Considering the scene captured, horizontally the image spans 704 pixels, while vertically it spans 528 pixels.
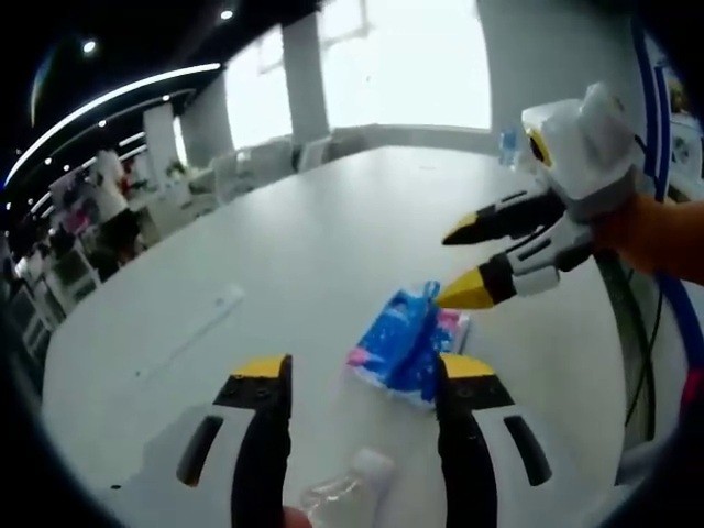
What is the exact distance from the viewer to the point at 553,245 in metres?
0.110

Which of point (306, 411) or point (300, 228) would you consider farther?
point (300, 228)

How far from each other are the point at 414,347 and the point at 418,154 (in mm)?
1334

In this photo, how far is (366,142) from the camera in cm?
227.8

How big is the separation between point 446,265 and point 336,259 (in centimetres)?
18.7

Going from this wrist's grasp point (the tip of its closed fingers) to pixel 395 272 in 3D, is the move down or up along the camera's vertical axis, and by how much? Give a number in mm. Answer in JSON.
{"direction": "up", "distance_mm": 29}

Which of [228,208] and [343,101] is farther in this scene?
[343,101]

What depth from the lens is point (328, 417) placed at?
18.2 centimetres

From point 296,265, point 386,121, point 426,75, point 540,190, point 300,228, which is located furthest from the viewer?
point 386,121

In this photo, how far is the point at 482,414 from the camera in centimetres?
5.9

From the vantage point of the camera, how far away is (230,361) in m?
0.237

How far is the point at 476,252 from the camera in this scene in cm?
38.3

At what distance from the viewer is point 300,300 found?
0.325 m

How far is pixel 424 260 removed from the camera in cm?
38.1

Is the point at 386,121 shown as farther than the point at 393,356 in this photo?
Yes

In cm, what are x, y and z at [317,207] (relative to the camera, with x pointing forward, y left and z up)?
(63.5, 12.3, 14.3)

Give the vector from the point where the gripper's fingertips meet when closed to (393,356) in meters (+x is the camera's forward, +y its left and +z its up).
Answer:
(0.073, -0.031, -0.039)

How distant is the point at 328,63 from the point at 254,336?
9.460 ft

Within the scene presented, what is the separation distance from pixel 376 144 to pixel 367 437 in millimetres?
2476

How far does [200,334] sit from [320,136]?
2.745m

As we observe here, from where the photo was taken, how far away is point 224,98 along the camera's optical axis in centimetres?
296.1

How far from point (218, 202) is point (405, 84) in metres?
2.174

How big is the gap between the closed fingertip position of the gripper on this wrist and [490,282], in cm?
9.5

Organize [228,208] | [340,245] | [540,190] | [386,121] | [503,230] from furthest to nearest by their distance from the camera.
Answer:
[386,121]
[228,208]
[340,245]
[503,230]
[540,190]

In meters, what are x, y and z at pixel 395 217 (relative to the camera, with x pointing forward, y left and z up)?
(0.534, -0.079, 0.096)

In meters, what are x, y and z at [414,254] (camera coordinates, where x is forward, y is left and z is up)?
(0.396, -0.091, 0.007)

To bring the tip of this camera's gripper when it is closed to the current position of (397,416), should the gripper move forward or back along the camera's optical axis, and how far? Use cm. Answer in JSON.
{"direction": "forward", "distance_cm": 5.4}
